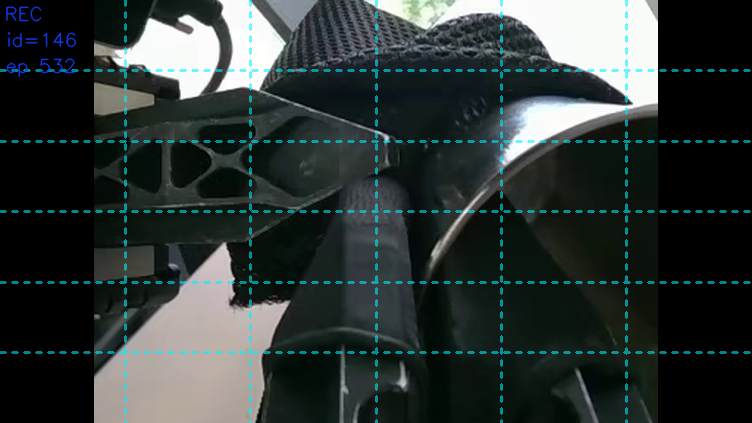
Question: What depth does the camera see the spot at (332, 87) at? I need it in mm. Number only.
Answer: 103

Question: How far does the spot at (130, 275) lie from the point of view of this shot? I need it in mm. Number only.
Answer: 128

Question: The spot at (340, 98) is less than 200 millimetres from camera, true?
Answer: Yes.

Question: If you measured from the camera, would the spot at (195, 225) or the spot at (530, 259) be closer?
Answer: spot at (530, 259)

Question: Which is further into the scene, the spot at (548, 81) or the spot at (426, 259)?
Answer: spot at (548, 81)

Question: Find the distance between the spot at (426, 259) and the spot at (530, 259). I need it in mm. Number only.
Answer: 11

